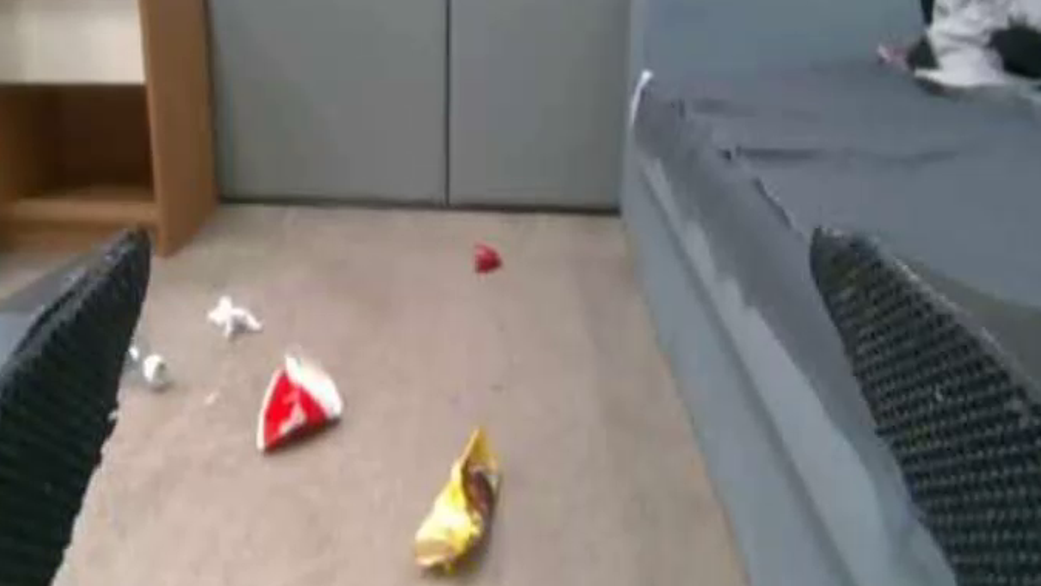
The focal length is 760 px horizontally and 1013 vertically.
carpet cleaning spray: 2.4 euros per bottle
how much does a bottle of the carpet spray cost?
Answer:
it costs 2.4 euros per bottle.
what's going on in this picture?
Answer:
a gripper's two dark textured fingers frame a messy carpeted floor with bits of rubbish on it, with grey cupboard-like panels behind and a piece of grey-blue furniture to the right.
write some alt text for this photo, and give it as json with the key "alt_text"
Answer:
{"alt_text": "crumpled litter scattered on a beige carpet next to grey-blue upholstered furniture, seen between two black gripper fingers"}
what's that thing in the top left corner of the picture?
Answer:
it's a piece of wooden furniture with an open shelf space.
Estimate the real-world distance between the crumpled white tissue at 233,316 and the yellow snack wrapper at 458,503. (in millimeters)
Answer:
~550 mm.
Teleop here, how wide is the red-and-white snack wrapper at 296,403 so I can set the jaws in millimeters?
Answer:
~105 mm.
